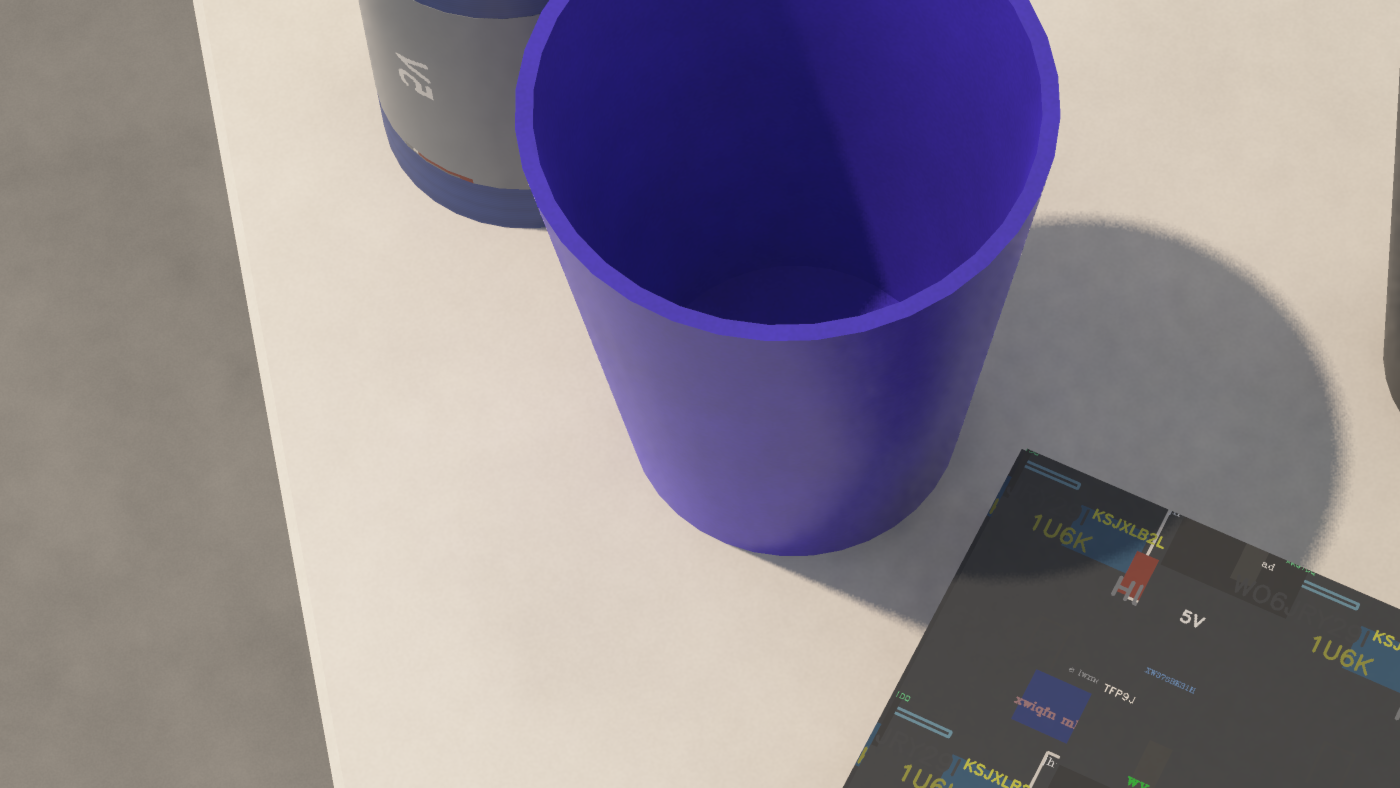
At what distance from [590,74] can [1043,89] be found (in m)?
0.082

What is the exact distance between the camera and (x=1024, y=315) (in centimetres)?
73.9

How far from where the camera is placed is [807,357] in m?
0.622

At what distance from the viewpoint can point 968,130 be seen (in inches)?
26.75

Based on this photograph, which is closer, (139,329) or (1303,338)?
(1303,338)

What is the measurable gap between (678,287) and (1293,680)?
145 millimetres

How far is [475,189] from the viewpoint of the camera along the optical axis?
2.435 feet

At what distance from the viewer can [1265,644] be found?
26.29 inches

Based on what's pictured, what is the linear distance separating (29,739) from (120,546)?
8.0cm

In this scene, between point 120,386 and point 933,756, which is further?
point 120,386

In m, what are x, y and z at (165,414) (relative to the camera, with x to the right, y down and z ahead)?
(-0.198, 0.008, 1.422)

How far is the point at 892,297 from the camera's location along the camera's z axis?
73.8 centimetres

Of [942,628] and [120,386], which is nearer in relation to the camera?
[942,628]

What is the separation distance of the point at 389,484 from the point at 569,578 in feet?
0.131

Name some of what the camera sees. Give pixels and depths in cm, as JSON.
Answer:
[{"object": "cup", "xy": [785, 226], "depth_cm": 73.2}]

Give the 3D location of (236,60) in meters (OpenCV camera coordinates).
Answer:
(-0.094, -0.067, 0.773)

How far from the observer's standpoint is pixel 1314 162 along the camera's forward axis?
753 mm

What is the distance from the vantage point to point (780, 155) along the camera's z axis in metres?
0.714
